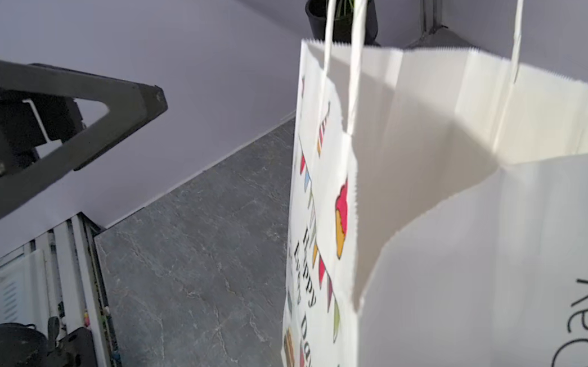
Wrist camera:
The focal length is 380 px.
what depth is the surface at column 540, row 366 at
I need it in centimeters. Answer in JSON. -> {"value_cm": 11.2}
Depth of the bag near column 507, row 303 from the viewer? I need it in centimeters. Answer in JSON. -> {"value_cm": 10.5}
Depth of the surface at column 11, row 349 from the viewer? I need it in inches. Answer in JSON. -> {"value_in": 14.6}
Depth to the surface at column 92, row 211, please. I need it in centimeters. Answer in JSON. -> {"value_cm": 66.8}
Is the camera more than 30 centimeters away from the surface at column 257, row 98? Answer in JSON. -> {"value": true}
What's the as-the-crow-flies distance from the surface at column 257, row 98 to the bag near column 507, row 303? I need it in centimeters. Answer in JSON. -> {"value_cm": 60.0}
